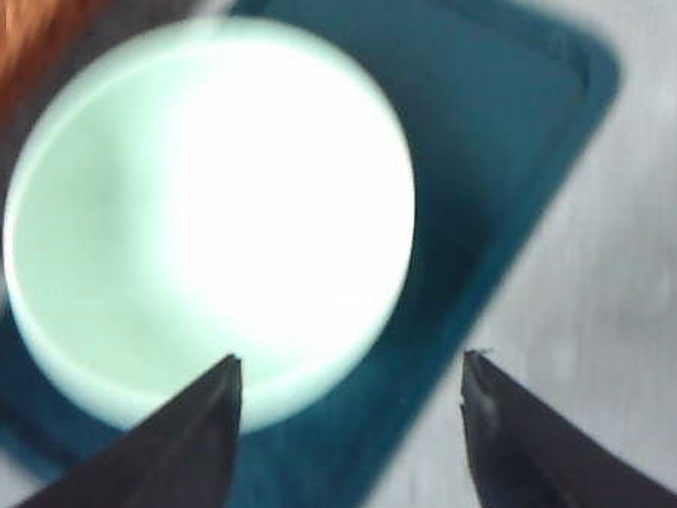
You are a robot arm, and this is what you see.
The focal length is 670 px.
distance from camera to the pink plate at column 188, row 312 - not found
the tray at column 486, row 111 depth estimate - 270 mm
